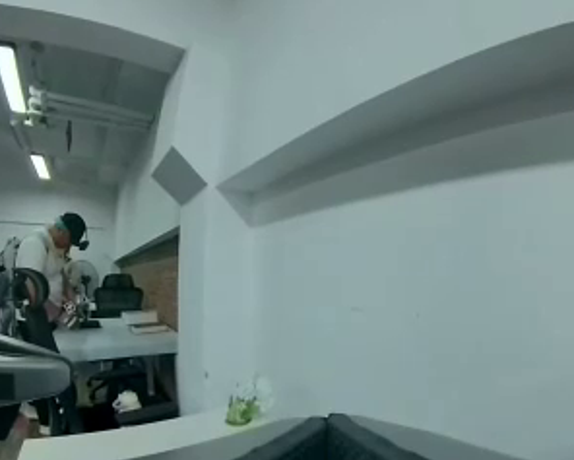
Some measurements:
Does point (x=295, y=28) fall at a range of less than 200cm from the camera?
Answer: Yes.
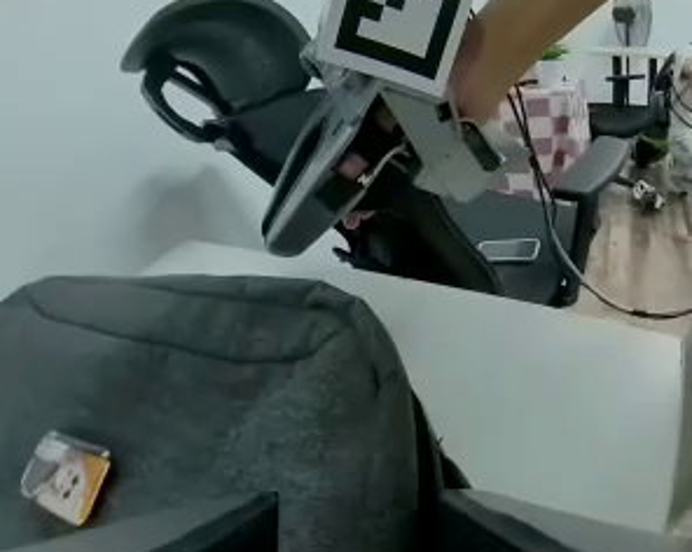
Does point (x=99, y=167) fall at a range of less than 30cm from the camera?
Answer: No.
